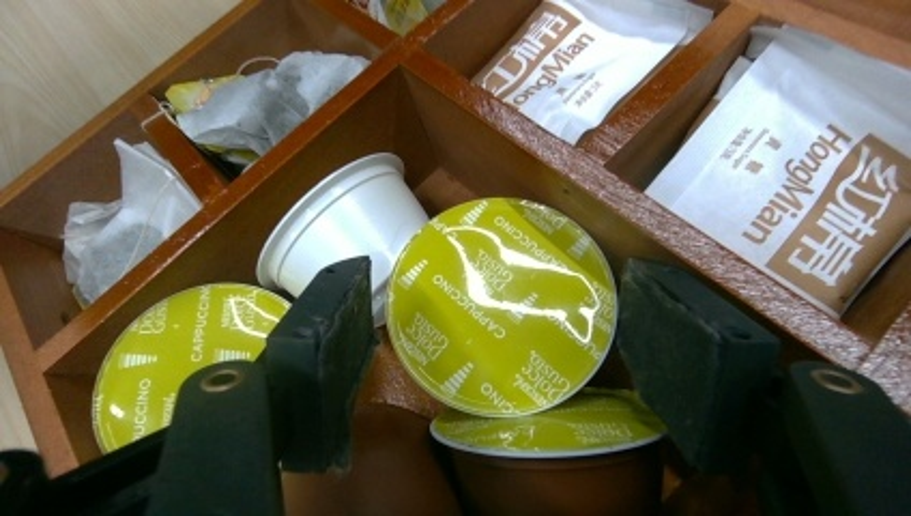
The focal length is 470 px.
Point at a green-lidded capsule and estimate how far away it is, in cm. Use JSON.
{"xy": [499, 308], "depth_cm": 10.6}
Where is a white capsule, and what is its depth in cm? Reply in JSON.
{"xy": [344, 231], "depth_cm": 11.7}
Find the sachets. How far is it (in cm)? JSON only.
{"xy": [817, 183], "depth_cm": 10.1}
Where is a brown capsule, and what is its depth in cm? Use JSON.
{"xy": [548, 456], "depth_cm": 8.1}
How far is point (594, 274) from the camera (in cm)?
10.8
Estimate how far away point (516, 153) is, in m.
0.11
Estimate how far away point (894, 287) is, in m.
0.09
